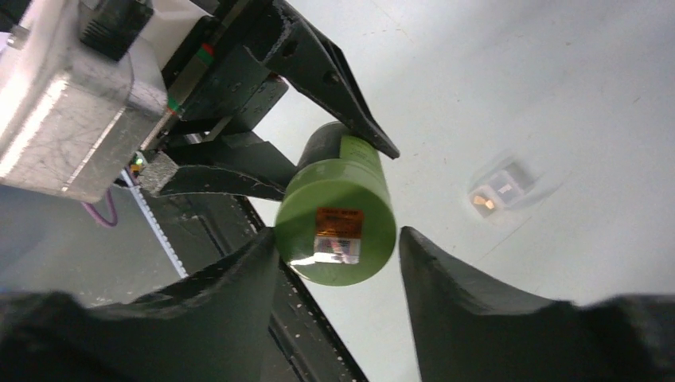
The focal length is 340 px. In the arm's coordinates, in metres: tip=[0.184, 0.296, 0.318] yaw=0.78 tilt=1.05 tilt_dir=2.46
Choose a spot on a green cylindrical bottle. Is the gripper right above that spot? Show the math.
Green cylindrical bottle: pixel (336, 224)
Where the gripper would land: (339, 231)
Offset right in the picture ≈ 0.003 m
Offset up in the picture ≈ 0.001 m
Picture right, in the arm's axes = (cos(yaw), sin(yaw)) = (cos(0.78), sin(0.78)) = (0.711, 0.703)
Picture up, in the arm's axes = (-sin(yaw), cos(yaw)) = (-0.703, 0.711)
Move = offset right × picture right + offset up × picture up = 0.003 × (0.711, 0.703) + 0.001 × (-0.703, 0.711) = (0.001, 0.003) m
Goal = tip + move = (0.184, 0.296) + (0.001, 0.003) = (0.185, 0.299) m
Length of the move = √(0.001² + 0.003²) = 0.003 m
Lined up (within 0.02 m)? 0.003 < 0.02, so yes
